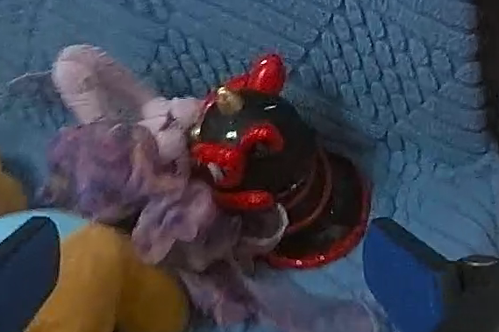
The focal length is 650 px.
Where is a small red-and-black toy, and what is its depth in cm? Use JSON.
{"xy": [261, 158], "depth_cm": 26.6}
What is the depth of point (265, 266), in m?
0.285
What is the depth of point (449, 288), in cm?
8.7
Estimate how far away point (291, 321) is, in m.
0.272
